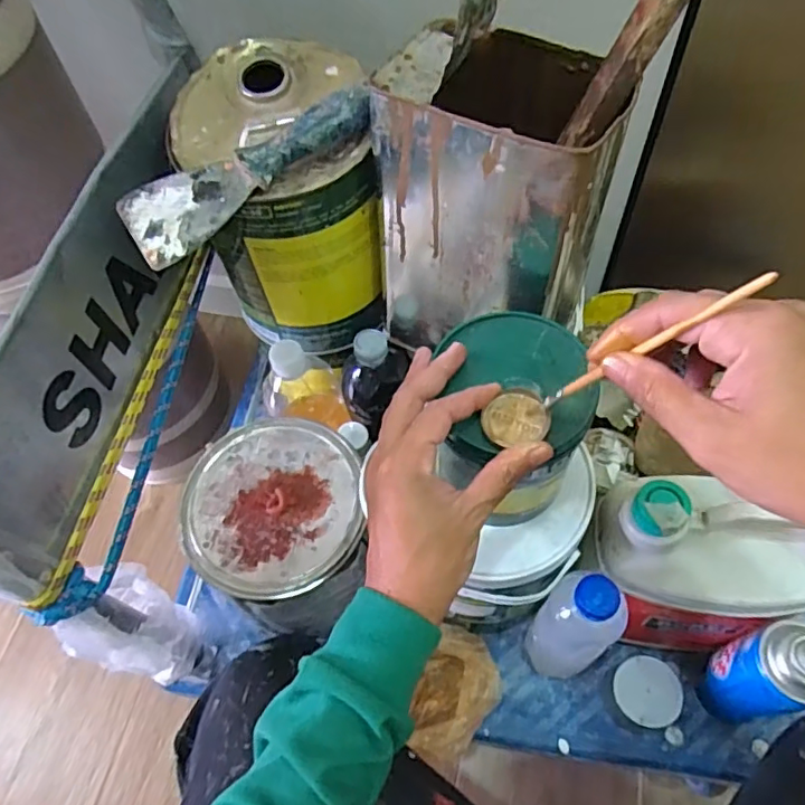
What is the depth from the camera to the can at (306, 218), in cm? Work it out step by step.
Edges: (272, 37), (316, 354)
True size across the view ~ 27.5 cm
Size in the image = sqrt((316 - 272)**2 + (354 - 37)**2) = 320 px
Focal length ~ 630 px
Depth = focal length * true size / size in the image = 630 * 27.5 / 320 = 54.1 cm
